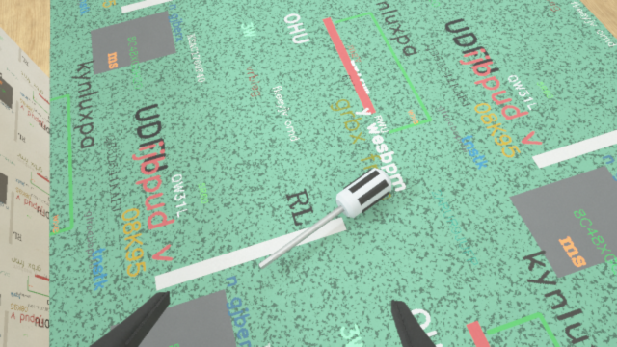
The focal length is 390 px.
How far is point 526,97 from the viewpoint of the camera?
339 mm

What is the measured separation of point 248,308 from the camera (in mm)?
273

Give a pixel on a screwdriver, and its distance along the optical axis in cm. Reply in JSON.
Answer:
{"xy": [348, 204], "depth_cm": 28.2}

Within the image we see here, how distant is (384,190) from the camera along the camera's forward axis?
0.950ft

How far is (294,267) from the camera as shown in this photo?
0.284 m

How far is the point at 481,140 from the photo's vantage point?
0.323 meters

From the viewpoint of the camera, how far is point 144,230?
0.305 m

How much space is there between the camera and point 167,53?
39.0cm

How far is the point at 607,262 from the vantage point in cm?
27.2

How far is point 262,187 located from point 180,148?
82 mm

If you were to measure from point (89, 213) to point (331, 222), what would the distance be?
193 mm

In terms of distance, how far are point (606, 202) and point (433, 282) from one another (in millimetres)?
146

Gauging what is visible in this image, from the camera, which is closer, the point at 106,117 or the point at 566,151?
the point at 566,151

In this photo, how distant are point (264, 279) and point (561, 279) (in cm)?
20.5

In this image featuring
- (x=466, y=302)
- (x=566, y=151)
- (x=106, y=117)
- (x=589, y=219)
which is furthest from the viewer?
(x=106, y=117)

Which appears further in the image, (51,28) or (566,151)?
(51,28)

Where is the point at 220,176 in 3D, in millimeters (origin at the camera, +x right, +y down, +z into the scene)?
(-72, 3, 322)

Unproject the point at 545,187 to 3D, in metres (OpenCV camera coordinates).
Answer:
(0.180, 0.011, 0.301)
